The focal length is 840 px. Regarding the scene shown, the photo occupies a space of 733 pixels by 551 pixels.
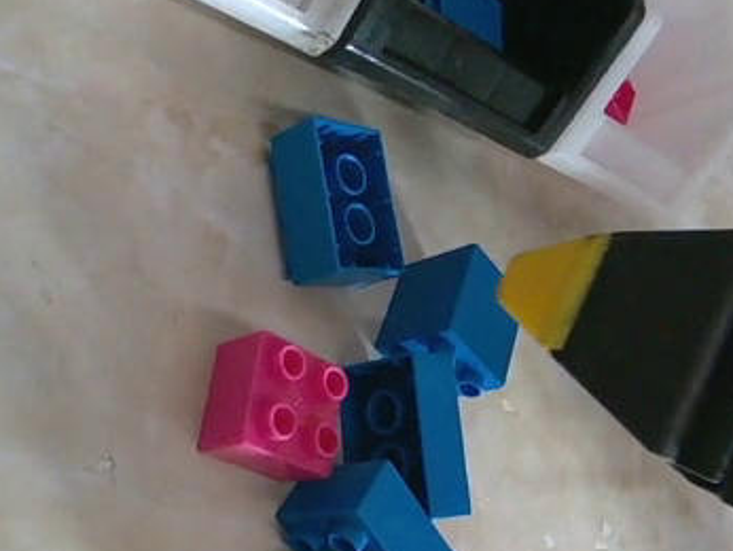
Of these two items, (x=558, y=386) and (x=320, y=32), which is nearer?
(x=320, y=32)

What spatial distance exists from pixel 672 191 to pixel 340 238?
22.2cm

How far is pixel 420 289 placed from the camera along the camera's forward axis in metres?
0.284

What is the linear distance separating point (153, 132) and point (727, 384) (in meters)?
0.161

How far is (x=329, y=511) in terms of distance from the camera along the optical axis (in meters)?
0.216

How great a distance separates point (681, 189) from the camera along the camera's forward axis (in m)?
0.412

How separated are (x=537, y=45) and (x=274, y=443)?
0.207 m

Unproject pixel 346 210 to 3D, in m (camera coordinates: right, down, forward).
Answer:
(-0.006, -0.019, 0.252)

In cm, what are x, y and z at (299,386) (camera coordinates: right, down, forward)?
(-1.8, 3.0, 22.2)

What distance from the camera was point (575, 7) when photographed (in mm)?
330

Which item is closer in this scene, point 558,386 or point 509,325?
point 509,325

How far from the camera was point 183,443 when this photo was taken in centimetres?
21.3

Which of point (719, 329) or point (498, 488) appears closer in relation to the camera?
point (719, 329)

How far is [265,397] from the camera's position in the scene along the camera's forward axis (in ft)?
0.699

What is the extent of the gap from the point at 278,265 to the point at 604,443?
0.654 ft

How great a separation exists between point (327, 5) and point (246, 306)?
0.090 meters

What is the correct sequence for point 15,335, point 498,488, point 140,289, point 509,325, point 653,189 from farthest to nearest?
point 653,189
point 498,488
point 509,325
point 140,289
point 15,335

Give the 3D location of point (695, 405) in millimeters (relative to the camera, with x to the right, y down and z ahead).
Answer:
(77, 31, 201)

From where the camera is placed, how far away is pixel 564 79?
12.95 inches

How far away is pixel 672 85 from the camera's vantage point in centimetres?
42.8

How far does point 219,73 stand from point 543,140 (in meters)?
0.137

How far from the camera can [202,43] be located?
0.254 meters

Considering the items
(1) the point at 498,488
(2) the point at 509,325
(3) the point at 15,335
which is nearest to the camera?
(3) the point at 15,335
